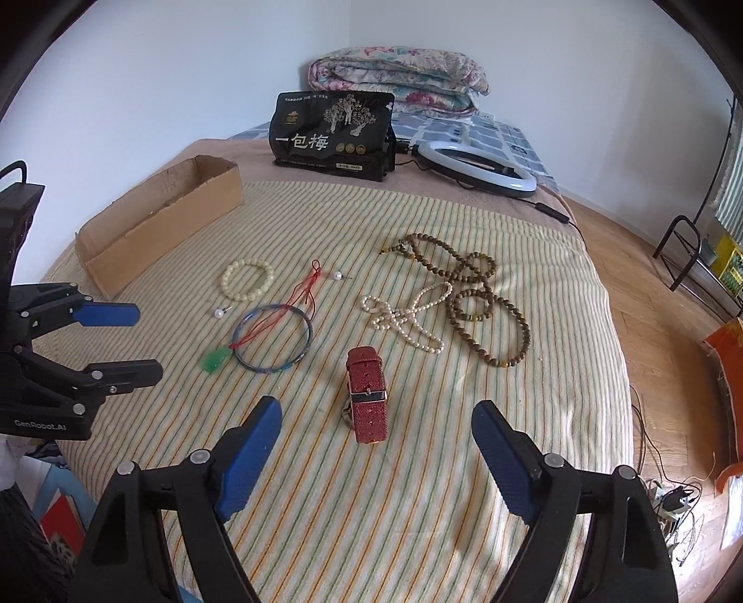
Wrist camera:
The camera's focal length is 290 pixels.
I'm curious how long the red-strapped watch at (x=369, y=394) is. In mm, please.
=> 60
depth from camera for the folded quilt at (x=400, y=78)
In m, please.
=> 0.831
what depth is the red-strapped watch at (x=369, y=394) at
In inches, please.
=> 6.0
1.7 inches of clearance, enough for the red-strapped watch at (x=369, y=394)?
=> Yes.
